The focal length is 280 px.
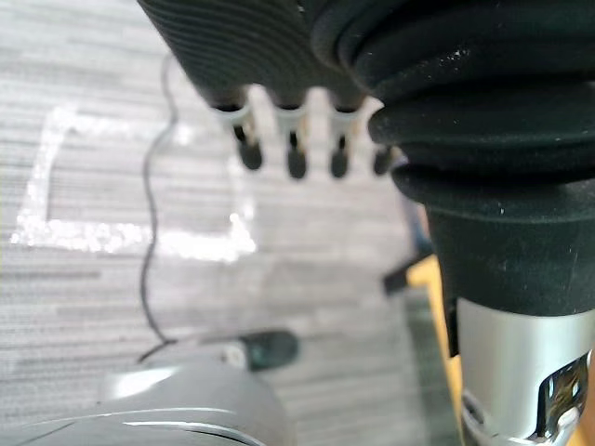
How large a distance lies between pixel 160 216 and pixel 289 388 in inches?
15.27

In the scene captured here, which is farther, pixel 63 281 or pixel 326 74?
pixel 63 281

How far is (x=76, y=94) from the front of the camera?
58.4cm

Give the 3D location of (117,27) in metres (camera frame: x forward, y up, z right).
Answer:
(0.685, 0.504, -0.467)

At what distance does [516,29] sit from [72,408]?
57.5 cm

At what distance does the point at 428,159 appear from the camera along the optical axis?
62 mm

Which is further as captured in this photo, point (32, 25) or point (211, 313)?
point (32, 25)

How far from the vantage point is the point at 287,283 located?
549 millimetres

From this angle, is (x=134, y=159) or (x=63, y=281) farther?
(x=134, y=159)

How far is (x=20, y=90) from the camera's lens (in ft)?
1.815

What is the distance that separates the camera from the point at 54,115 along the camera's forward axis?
553mm

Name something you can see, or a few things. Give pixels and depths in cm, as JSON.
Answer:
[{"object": "grey striped floor", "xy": [103, 307], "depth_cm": 45.1}]

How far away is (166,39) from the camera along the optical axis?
3.30 inches

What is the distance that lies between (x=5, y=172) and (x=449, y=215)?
2.342 feet

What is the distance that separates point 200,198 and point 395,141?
0.558m

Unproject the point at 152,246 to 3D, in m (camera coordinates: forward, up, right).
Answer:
(0.508, -0.025, -0.280)

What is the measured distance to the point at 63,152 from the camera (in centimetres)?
52.9

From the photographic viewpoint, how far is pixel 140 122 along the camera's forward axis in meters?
0.599
